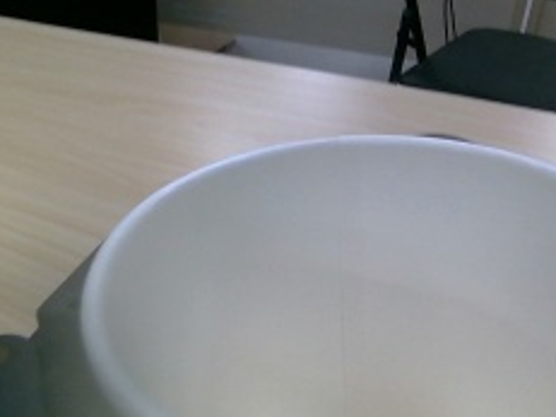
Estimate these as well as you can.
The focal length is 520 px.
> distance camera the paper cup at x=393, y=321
Roughly 9.8 centimetres.
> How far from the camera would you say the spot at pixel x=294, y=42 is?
Roughly 158.9 centimetres.
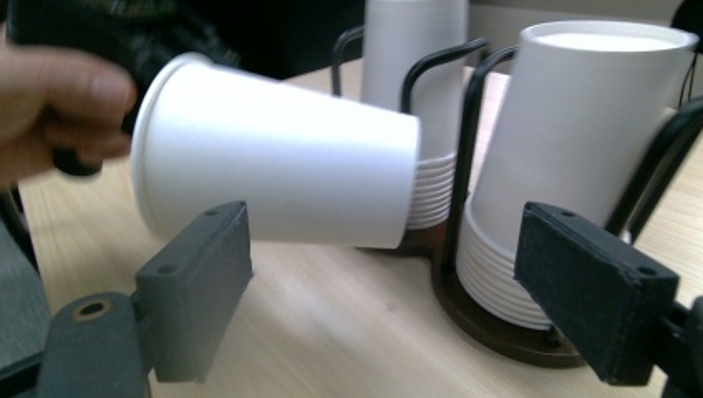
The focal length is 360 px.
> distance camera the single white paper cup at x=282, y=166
Roughly 12.9 centimetres.
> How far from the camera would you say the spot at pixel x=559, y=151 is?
Roughly 13.6 centimetres.
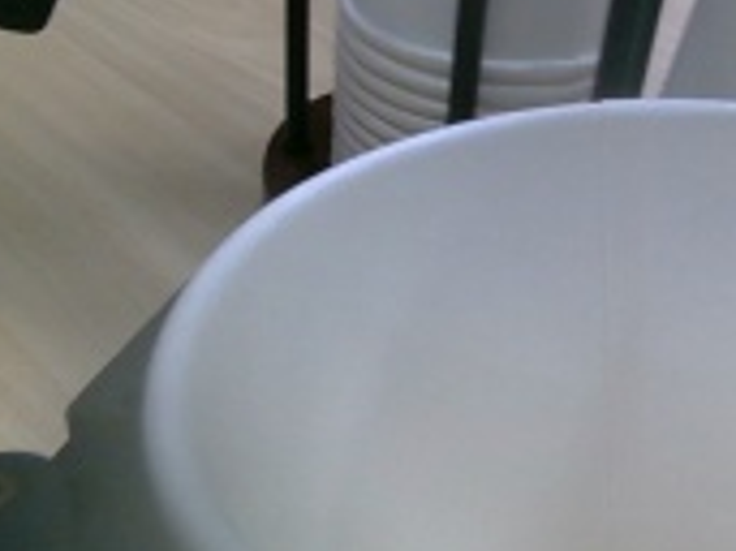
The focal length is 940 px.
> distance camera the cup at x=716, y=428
Roughly 9.3 centimetres.
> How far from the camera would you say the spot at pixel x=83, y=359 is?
Roughly 22.3 centimetres.
